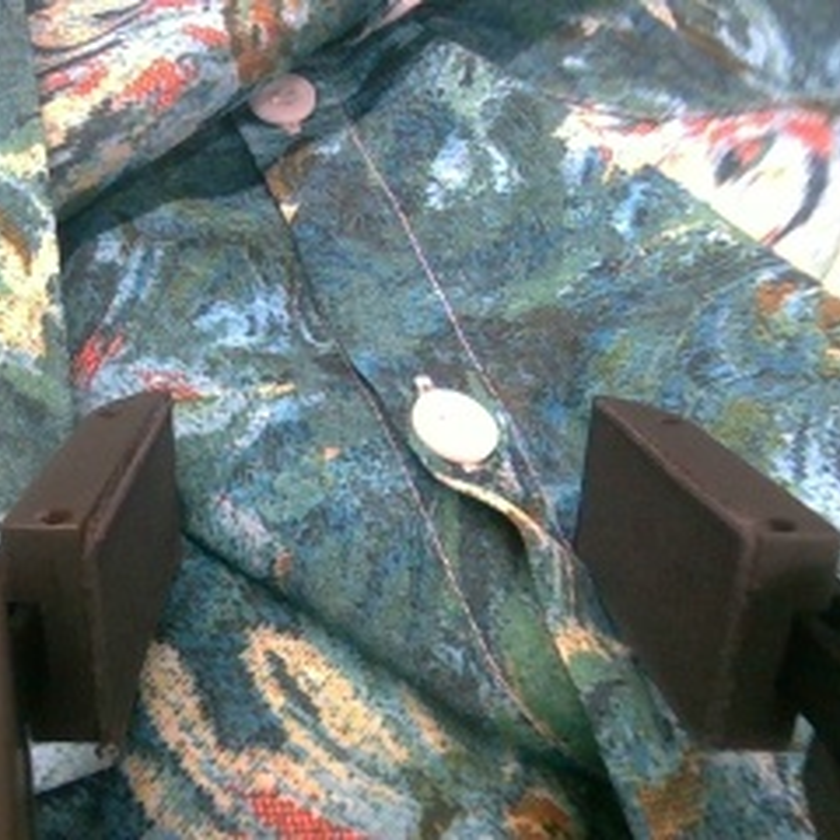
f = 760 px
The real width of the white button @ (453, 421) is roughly one centimetre.
